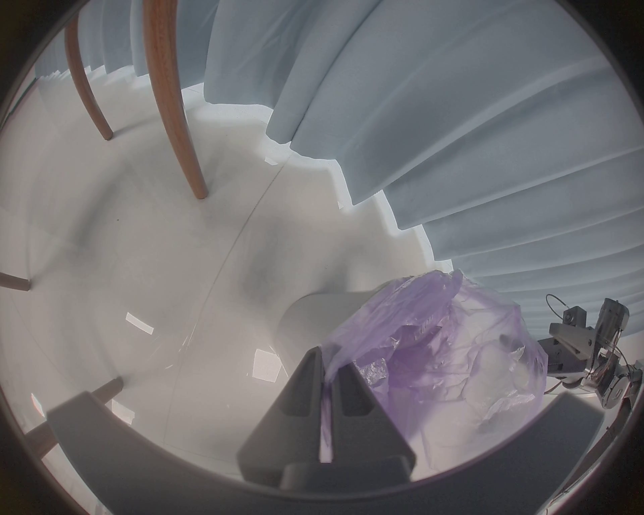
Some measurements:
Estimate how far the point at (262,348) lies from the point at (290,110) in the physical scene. Roughly 18.1 in
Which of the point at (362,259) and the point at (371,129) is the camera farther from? The point at (362,259)
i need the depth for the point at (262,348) Roughly 12.0 in
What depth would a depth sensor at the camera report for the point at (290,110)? Roughly 10.4 in
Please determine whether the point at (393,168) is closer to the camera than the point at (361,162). Yes
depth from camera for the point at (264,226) Roughly 13.5 in
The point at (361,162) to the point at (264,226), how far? Roughly 10.3 in
